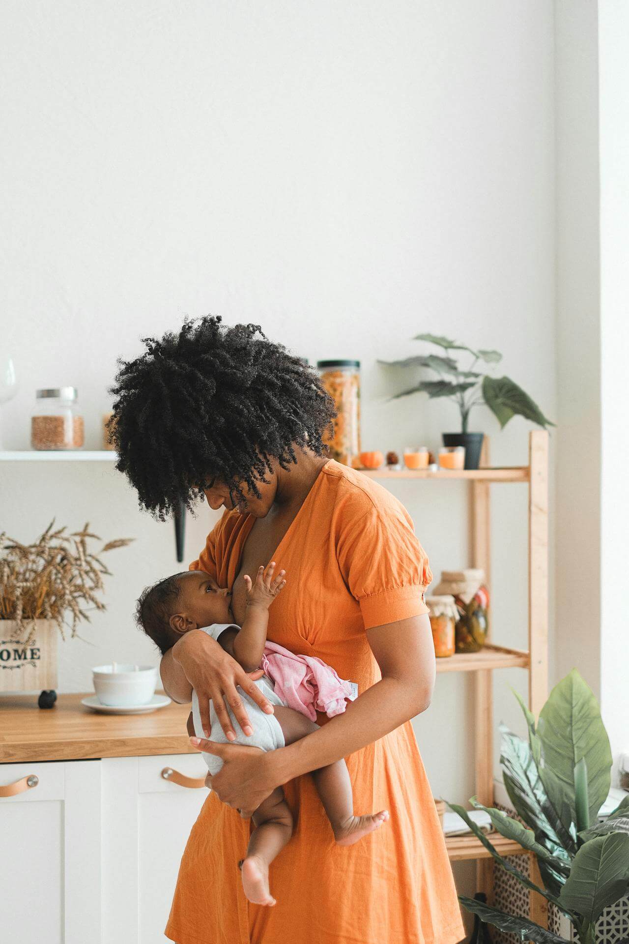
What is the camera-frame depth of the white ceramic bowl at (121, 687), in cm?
222.5
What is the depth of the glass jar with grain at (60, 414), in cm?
229.5
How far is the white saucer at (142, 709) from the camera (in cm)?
222.7
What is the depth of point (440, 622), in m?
2.420
